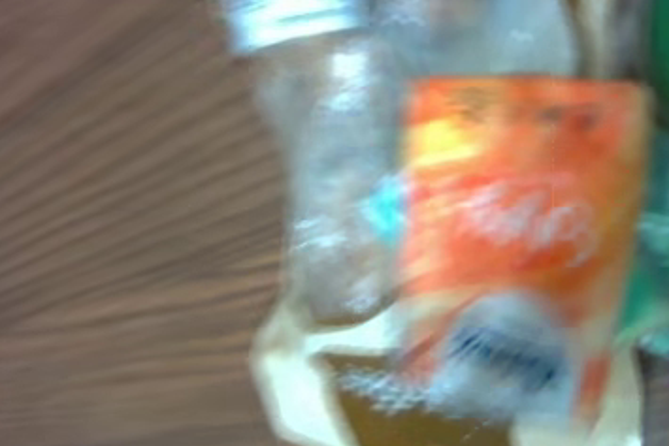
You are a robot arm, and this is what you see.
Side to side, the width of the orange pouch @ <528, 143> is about 0.051 meters.
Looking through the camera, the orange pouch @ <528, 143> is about 0.130 meters away.
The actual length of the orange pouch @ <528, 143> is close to 0.083 meters.
